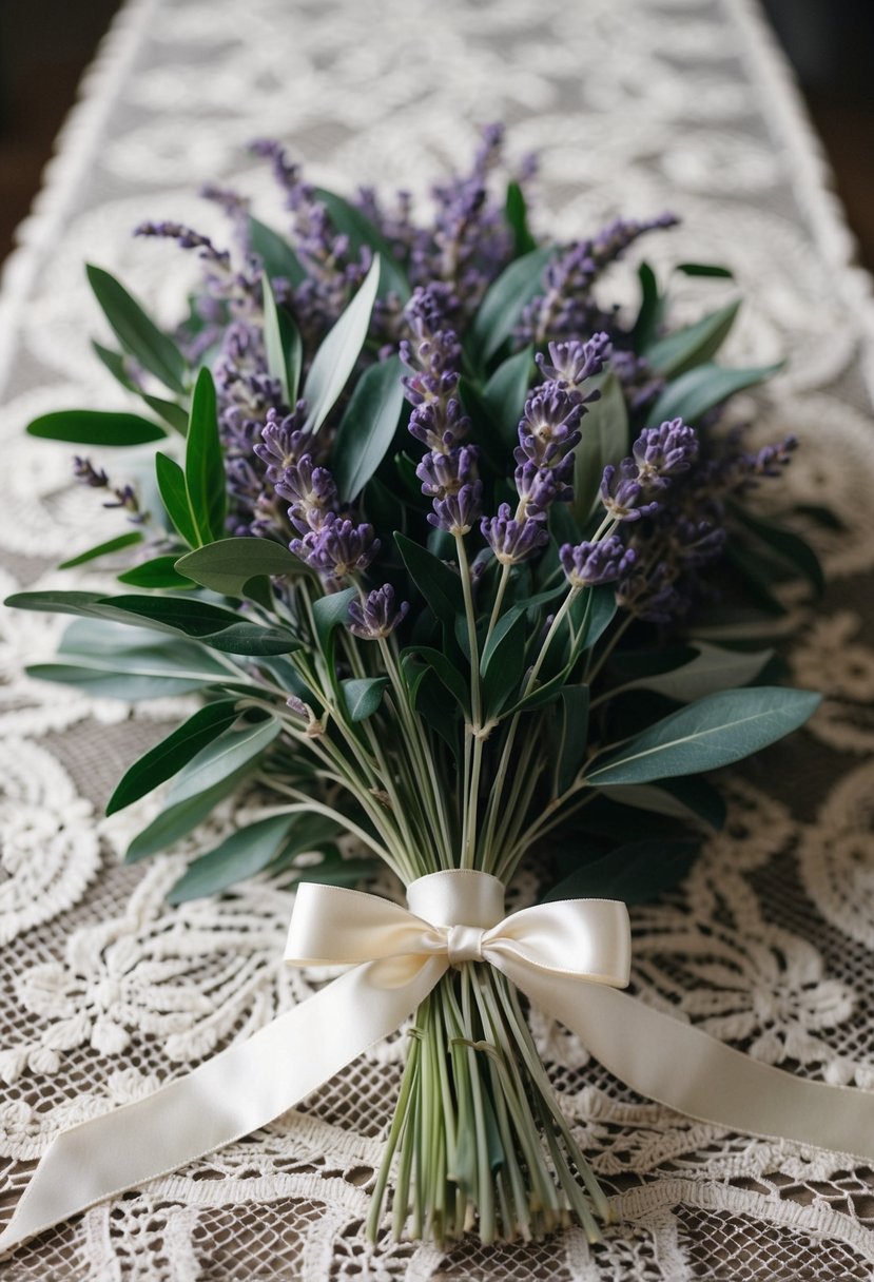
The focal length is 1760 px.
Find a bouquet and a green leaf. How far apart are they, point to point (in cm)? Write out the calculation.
Bouquet: pixel (434, 605), depth ≈ 45.1 cm
Green leaf: pixel (707, 735), depth ≈ 45.3 cm
Gap in the image plane ≈ 7.8 cm
Depth gap = 45.3 − 45.1 = 0.2 cm
Straight-line distance = √(gap in the image plane² + depth gap²) = √(7.8² + 0.2²) = 7.8 cm
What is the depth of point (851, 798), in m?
0.538
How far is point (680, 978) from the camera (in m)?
0.495
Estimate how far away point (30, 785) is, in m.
0.530
